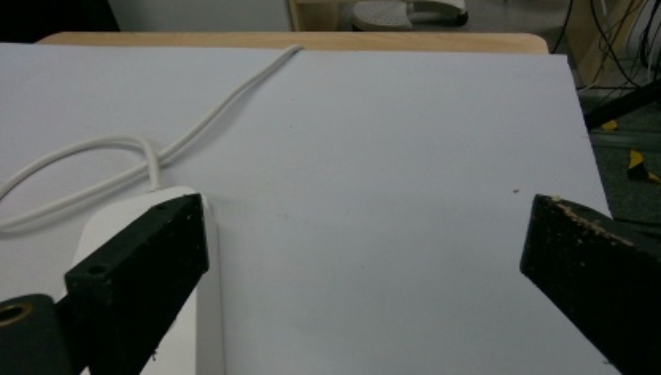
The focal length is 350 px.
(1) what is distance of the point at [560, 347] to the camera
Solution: 15.1cm
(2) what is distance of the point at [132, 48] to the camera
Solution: 46.2cm
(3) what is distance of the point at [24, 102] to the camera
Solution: 39.0cm
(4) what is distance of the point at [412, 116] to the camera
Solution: 28.1cm
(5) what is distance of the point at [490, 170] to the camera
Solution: 23.0cm
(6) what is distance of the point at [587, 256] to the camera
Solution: 7.5cm
